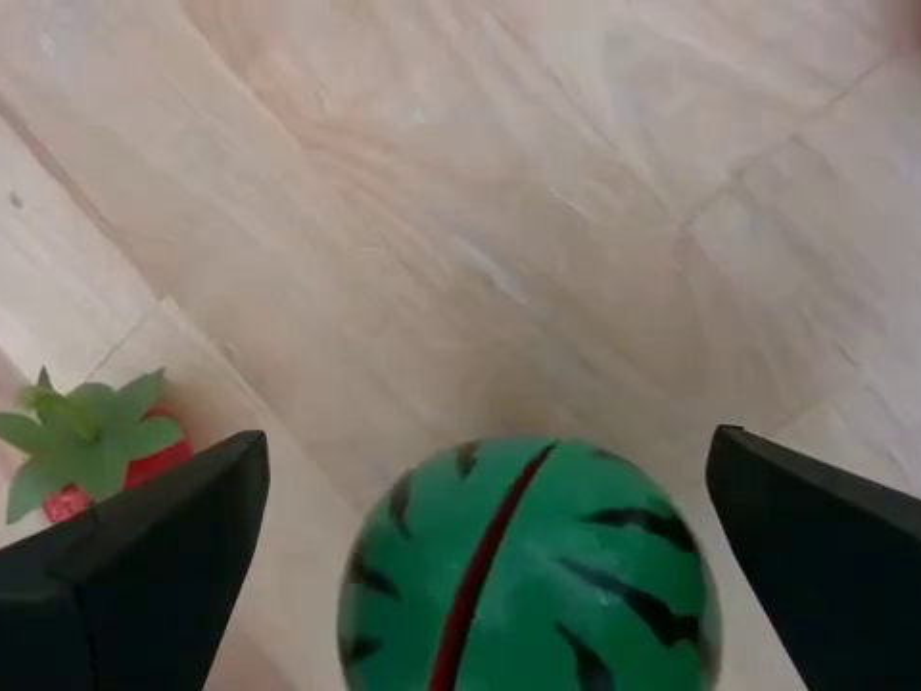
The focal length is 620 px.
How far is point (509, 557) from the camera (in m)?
0.092
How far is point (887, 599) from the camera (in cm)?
6.9
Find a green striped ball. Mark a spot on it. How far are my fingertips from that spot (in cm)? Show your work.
Where the fingertips would meet: pixel (486, 455), depth ≈ 10.9 cm
Green striped ball: pixel (530, 565), depth ≈ 9.1 cm
Ahead = object depth − fingertip depth = 9.1 − 10.9 = -1.8 cm
Right of the fingertips ≈ 0.5 cm
Down from the fingertips ≈ 1.3 cm
Total distance = √(ahead² + right² + down²) = √((-1.8)² + 0.5² + 1.3²) = 2.3 cm
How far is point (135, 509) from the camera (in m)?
0.074
